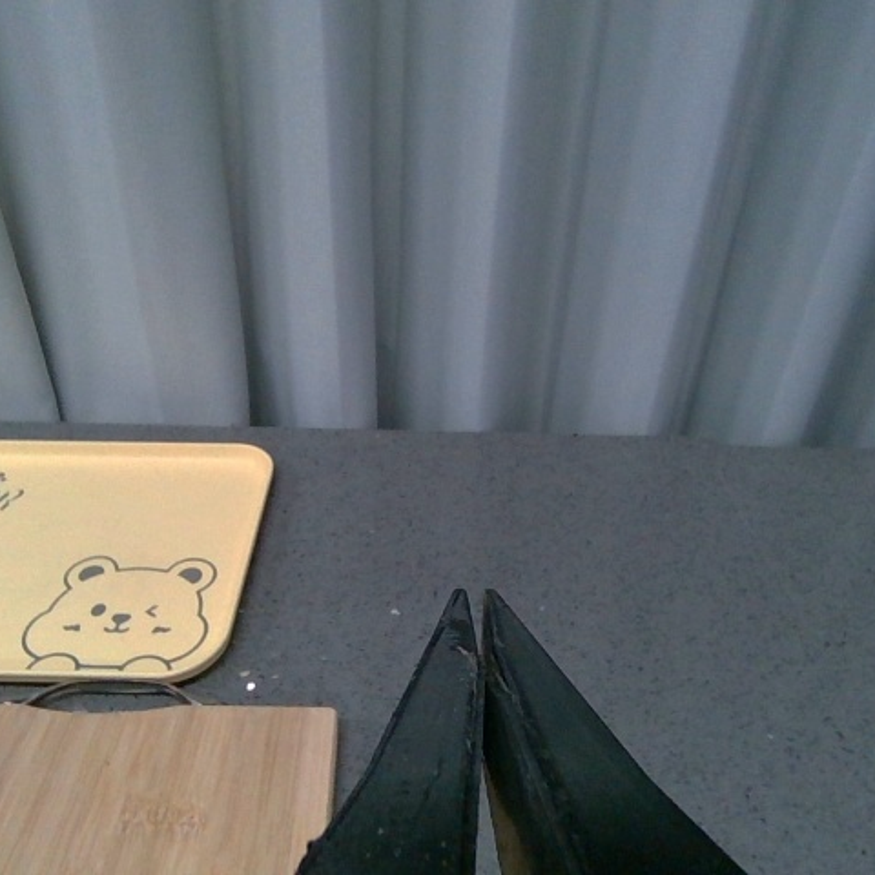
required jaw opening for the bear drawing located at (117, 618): 0.10 m
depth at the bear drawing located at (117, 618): 0.43 m
